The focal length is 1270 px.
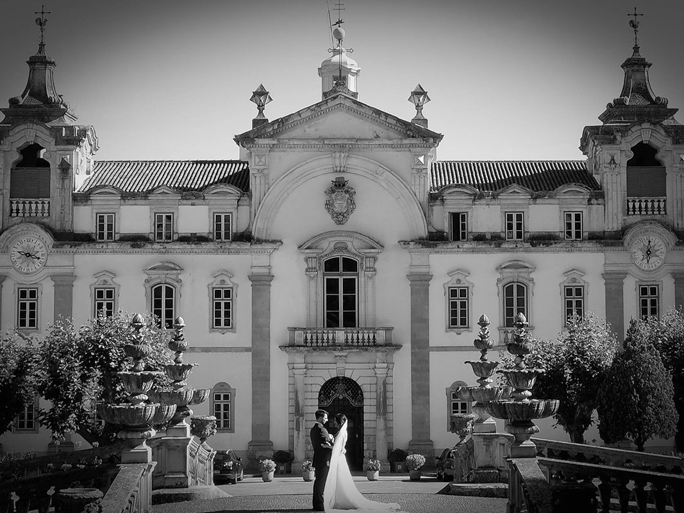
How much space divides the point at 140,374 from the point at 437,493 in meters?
8.22

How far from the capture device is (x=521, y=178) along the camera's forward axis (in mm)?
52956

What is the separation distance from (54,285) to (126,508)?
28.7 meters

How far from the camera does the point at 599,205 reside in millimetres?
51294

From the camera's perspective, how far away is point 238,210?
51.4 metres

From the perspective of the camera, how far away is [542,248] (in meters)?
50.8

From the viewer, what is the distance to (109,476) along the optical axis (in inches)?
1036

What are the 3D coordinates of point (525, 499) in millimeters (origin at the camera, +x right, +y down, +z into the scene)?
(3418, 4535, 23681)

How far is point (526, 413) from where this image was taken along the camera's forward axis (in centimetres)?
2762

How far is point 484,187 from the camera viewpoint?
52.1 meters

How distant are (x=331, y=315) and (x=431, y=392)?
5032mm

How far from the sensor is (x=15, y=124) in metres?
52.1

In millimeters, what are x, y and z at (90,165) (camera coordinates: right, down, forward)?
(-10627, -3853, 53613)

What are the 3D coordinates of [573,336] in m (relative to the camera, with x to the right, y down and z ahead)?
(8.57, 2.96, 47.05)

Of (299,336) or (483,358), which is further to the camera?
(299,336)

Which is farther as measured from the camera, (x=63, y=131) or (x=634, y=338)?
(x=63, y=131)

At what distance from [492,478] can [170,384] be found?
1583 centimetres

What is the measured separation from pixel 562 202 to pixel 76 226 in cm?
1960

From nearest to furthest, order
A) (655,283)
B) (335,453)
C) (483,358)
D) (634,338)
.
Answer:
(335,453) < (483,358) < (634,338) < (655,283)

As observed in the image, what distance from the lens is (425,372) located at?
50.3 metres

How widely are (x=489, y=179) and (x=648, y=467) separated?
86.6 feet

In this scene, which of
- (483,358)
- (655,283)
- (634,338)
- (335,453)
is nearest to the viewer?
(335,453)
